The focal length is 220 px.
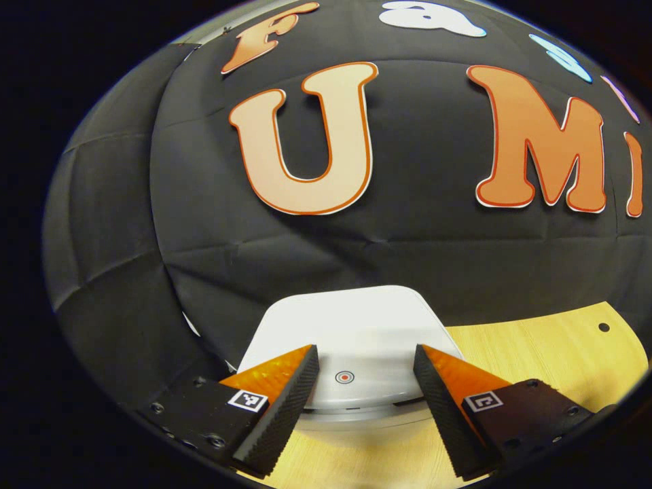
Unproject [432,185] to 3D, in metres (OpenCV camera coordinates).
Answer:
(0.170, -0.111, 0.310)

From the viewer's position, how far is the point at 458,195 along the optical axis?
30.0cm

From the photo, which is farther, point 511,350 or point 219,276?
point 219,276

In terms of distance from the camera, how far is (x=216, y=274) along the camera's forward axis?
0.589m

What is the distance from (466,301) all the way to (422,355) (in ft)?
1.101

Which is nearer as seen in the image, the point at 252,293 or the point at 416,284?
the point at 416,284

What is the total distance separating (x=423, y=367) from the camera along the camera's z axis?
112 mm

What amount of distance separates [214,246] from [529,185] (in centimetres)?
72.7

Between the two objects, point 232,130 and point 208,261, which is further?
point 208,261

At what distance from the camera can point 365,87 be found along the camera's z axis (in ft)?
0.892

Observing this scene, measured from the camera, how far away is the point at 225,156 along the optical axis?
0.428m

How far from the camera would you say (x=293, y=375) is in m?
0.104

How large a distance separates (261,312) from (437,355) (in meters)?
0.568

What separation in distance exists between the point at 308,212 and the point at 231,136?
27.8 cm

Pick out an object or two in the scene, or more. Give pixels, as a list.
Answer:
- white garbage bin (346,333)

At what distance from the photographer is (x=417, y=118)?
269 millimetres

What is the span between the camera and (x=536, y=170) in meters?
0.217

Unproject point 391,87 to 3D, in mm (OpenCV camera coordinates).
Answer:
(90, -295, 256)
